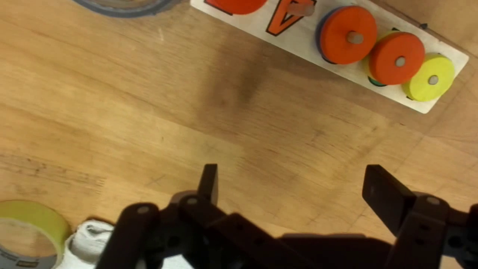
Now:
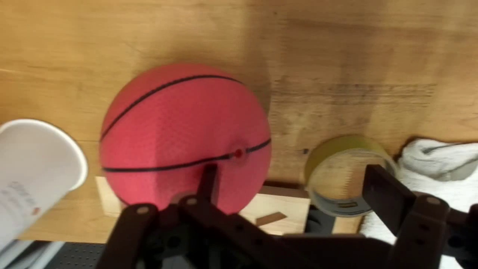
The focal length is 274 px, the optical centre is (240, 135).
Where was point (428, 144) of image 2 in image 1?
[100, 226]
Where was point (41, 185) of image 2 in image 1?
out of view
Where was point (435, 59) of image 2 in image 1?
[101, 158]
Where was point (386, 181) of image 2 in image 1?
on the gripper
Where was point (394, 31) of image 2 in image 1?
[58, 125]
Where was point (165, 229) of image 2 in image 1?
on the gripper
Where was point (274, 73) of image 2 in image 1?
out of view
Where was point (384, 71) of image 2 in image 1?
[54, 155]
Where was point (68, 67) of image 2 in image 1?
out of view
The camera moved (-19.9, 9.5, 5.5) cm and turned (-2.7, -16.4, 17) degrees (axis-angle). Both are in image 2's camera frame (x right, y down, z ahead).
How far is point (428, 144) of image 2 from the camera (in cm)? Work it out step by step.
Same point in image 1: (100, 226)
Lens distortion: small
With the camera's turn undone = (100, 226) rotated by (2.7, 16.4, -17) degrees = (215, 228)
Parallax in x = 215 - 428 = -213 px
Pixels from centre = 215 - 240 = -25 px
Depth = (focal length * move right - pixels from centre * move ahead) / parallax = (274 * (-19.9) - (-25) * 5.5) / (-213) = (-5452.6 - (-137.5)) / (-213) = -5315.1 / (-213) = 25.0 cm
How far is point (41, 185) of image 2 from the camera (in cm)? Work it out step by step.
Same point in image 1: out of view, so can't triangulate
Estimated depth: about 23.3 cm
